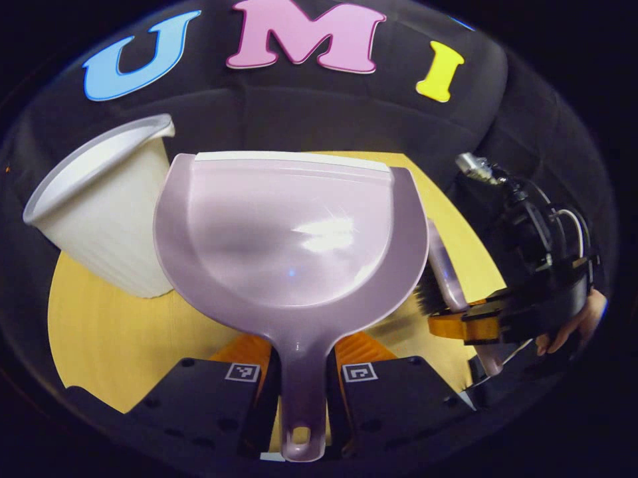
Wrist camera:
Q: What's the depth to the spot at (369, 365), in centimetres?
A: 7.4 centimetres.
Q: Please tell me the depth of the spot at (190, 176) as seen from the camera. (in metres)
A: 0.144 metres.
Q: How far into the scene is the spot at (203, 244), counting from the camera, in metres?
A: 0.139 metres.
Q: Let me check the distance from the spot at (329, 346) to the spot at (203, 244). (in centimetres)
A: 11.7 centimetres.
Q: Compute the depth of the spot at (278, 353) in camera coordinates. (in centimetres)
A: 9.7 centimetres.
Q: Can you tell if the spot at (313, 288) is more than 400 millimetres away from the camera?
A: Nope.
